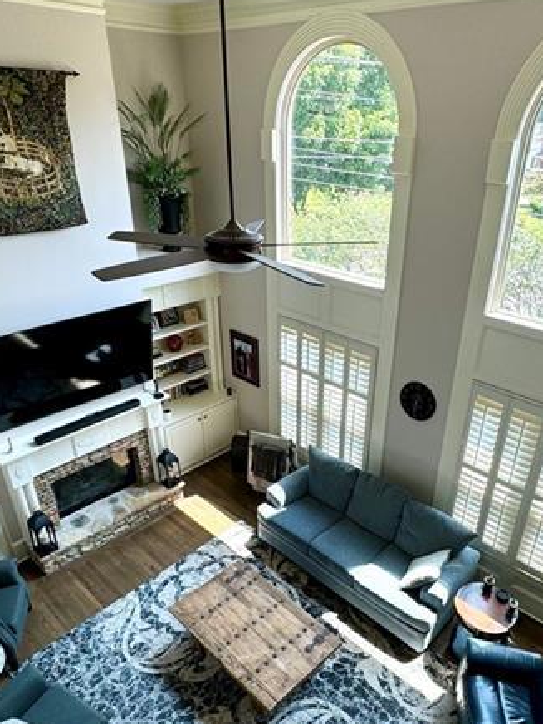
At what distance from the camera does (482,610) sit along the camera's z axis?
3.95m

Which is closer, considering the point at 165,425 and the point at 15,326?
the point at 15,326

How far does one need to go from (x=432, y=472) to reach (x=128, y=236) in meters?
3.46

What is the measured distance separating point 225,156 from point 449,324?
294cm

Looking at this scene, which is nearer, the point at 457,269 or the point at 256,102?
the point at 457,269

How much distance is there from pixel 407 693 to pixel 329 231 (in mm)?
4067

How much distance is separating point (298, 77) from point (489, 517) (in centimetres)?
435

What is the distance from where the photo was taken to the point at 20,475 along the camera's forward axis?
499 cm

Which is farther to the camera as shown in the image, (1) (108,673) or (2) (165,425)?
(2) (165,425)

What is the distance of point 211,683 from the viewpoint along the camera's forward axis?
159 inches

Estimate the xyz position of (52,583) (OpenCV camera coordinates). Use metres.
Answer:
(-2.04, 2.10, 5.05)

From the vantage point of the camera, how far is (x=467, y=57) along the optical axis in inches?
153

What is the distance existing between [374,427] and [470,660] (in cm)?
228

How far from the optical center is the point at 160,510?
233 inches

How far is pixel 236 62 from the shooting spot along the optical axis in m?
5.38

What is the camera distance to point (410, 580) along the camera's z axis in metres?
4.34

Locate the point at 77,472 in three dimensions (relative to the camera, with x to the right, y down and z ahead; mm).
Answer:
(-1980, 1166, 5618)

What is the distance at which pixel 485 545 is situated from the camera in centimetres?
471

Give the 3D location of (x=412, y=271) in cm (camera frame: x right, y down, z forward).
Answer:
(121, -74, 453)

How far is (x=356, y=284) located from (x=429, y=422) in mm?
1440

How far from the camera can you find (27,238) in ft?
15.4
